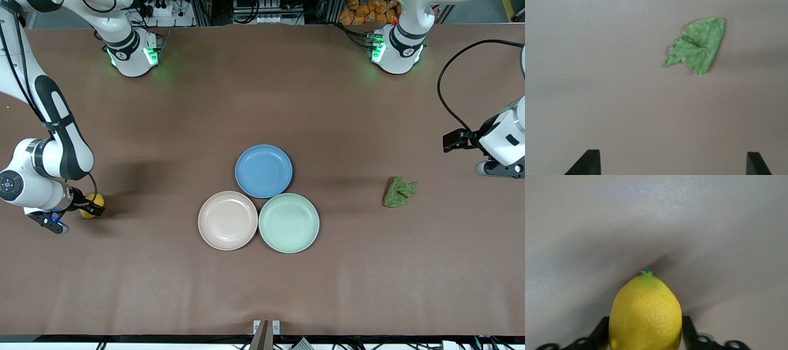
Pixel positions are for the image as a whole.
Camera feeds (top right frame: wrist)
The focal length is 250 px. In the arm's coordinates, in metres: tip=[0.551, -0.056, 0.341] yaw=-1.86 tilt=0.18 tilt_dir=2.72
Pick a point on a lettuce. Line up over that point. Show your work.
Lettuce: pixel (697, 46)
Where the gripper would land: (688, 57)
Offset right in the image ≈ 0.018 m
Offset up in the image ≈ 0.020 m
Image right, in the arm's axes = (cos(yaw), sin(yaw)) = (cos(-1.86), sin(-1.86)) = (-0.285, -0.958)
Image up, in the arm's axes = (-sin(yaw), cos(yaw)) = (0.958, -0.285)
Move = offset right × image right + offset up × image up = 0.018 × (-0.285, -0.958) + 0.020 × (0.958, -0.285) = (0.014, -0.023) m
New position = tip + move = (0.551, -0.056) + (0.014, -0.023) = (0.565, -0.079) m
Distance to move = √(0.014² + (-0.023)²) = 0.027 m
Lined up already (within 0.02 m)? 0.027 ≥ 0.02, so no
